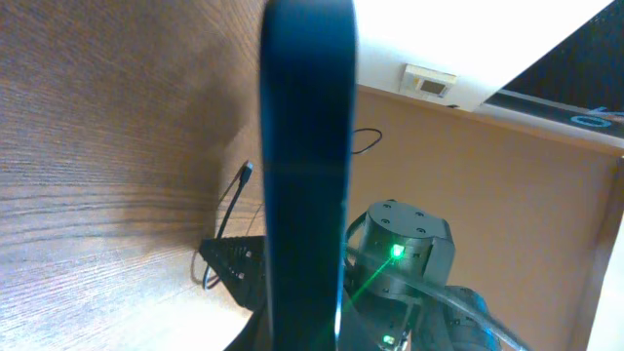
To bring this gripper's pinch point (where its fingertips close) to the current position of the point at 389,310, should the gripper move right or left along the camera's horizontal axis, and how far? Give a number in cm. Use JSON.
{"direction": "right", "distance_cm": 6.4}

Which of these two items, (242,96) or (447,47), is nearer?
(242,96)

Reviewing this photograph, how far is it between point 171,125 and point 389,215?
176 millimetres

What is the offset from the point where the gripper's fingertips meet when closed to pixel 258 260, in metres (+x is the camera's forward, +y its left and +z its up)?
(0.195, 0.048, -0.044)

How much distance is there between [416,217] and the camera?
254 mm

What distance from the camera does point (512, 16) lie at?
493 millimetres

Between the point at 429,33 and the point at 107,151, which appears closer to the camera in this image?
the point at 107,151

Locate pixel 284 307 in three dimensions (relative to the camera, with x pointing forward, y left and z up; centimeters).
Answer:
(6.0, 0.5, -2.5)

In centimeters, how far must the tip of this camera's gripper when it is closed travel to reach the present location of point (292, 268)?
4.2

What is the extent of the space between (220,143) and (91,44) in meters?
0.156

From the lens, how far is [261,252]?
294 mm

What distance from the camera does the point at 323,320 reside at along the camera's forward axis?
62mm

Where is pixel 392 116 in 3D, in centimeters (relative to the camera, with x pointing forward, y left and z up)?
(100.1, -25.2, 18.9)

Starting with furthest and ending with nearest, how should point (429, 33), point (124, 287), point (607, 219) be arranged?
point (607, 219), point (429, 33), point (124, 287)

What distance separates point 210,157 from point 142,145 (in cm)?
8.9

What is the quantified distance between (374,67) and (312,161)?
87.3 cm

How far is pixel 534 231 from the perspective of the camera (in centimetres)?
86.9

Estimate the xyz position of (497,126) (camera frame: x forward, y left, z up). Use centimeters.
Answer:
(93.4, -55.0, 14.9)

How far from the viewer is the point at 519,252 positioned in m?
0.869

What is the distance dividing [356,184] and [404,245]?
762 mm

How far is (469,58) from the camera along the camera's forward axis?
66.1 cm

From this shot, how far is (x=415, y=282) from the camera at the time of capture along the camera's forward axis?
24.7 centimetres

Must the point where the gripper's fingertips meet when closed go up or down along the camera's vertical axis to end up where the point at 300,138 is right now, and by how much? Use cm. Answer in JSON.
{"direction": "up", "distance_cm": 3.9}

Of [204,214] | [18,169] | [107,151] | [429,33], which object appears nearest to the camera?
[18,169]

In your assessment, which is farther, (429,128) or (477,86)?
(429,128)

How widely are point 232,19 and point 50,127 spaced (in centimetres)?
16.3

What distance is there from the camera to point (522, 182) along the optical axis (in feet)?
2.930
